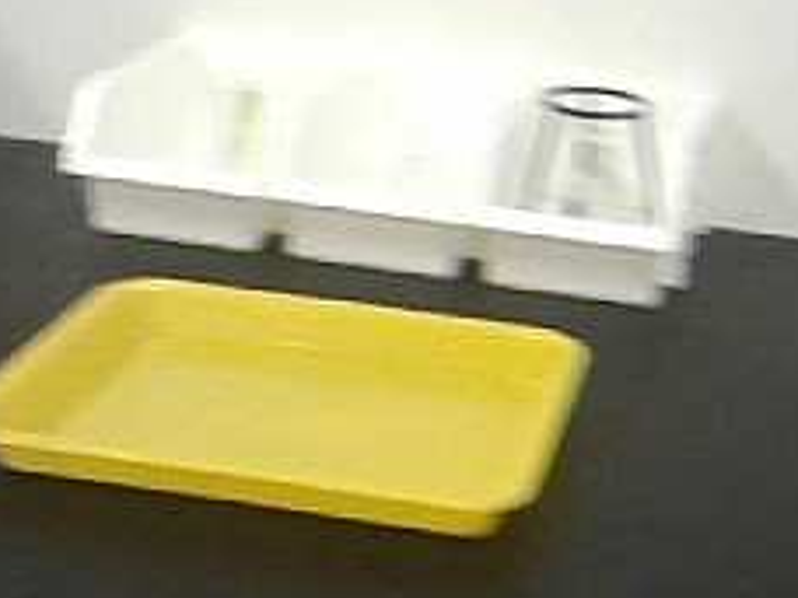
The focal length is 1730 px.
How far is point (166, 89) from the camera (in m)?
1.445
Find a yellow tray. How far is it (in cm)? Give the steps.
Pixel: (337, 407)
Edge pixels: (5, 362), (557, 439)
Span in the image = sqrt((557 - 5)^2 + (439 - 362)^2) = 557 px
Physical span: about 33.6 cm
Depth = focal length * physical span / span in the image = 1730 * 33.6 / 557 = 104.4 cm
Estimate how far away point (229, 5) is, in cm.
147.4
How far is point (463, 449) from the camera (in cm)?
103.3
